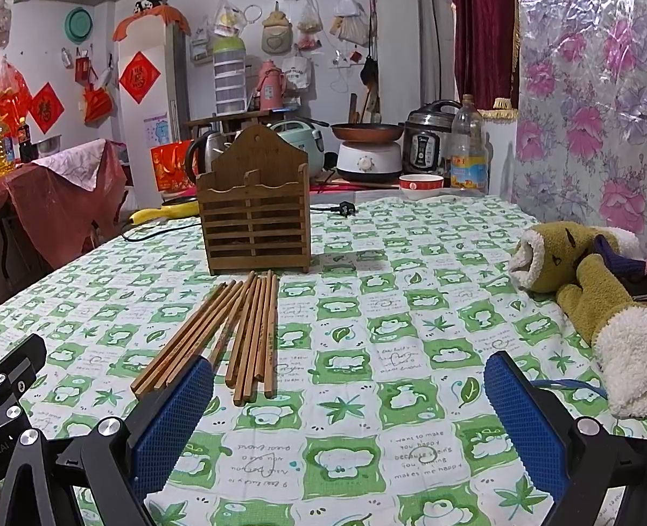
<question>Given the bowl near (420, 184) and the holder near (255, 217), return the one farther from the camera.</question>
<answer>the bowl</answer>
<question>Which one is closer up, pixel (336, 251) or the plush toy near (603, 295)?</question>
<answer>the plush toy near (603, 295)</answer>
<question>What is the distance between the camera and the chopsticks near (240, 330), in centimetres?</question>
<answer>~30.1 cm</answer>
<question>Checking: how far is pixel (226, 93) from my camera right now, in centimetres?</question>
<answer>~211.1 cm</answer>
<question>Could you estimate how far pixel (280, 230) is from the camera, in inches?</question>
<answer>~16.7 in</answer>
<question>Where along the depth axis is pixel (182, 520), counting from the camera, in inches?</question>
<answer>~4.9 in</answer>
